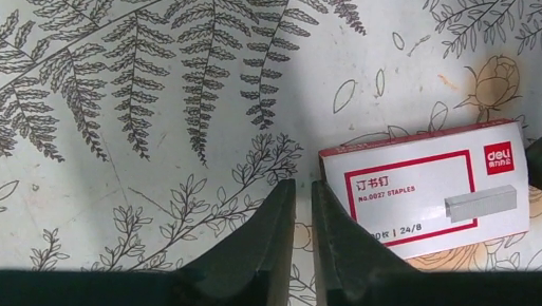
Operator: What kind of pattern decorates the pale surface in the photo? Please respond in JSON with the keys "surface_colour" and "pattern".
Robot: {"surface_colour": "white or pale grey", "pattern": "line drawings of ferns, leaves and flowers"}
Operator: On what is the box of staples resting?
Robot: On the botanical-patterned surface.
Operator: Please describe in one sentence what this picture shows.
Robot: A dark two-fingered gripper is positioned above a pale surface printed with botanical drawings, beside a red-and-white box of Deli staples.
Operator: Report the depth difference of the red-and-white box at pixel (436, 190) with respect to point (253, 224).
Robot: Taking point (253, 224) as the reference, the red-and-white box at pixel (436, 190) is farther away by 4.0 cm.
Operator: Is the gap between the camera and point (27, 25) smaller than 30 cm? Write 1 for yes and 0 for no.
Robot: 1
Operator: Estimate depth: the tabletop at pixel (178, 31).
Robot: From the lens, the tabletop at pixel (178, 31) is about 14.2 cm away.
